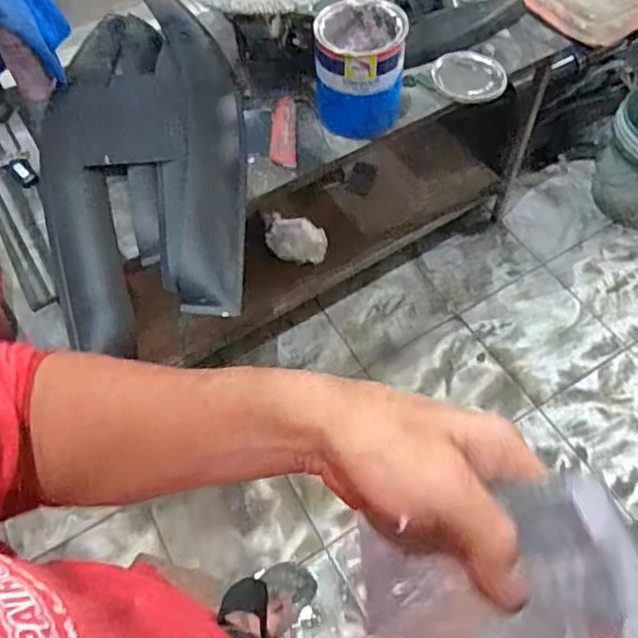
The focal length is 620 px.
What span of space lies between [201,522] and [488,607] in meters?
1.310

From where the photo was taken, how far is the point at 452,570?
0.310 metres

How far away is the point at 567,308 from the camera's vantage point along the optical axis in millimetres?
1820

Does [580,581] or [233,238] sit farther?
[233,238]

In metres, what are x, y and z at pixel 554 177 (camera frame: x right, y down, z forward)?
(0.810, -0.499, 2.132)

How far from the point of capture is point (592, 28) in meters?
1.817

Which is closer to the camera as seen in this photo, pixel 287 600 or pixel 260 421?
pixel 260 421

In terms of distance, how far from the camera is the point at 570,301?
183.6cm

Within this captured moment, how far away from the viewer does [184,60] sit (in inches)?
55.61

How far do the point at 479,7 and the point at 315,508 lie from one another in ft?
4.118

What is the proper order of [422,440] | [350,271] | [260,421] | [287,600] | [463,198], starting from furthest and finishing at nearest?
[463,198]
[350,271]
[287,600]
[260,421]
[422,440]

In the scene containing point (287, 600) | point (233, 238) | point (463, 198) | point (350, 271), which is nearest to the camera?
point (233, 238)

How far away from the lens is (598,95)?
1.978 m

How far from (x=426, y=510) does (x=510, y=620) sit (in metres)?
0.072

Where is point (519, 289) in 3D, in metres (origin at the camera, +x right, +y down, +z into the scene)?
(0.585, -0.097, 1.846)

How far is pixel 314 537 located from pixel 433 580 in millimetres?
1246

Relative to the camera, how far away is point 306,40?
1.355 meters

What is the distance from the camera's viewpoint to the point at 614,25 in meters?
1.849

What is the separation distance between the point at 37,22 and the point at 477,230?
135.1 centimetres

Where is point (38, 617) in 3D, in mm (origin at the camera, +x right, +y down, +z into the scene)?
(-117, 122, 273)

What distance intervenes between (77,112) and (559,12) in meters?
1.466

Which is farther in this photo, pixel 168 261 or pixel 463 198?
pixel 463 198

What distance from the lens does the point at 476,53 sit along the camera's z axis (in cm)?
137.8
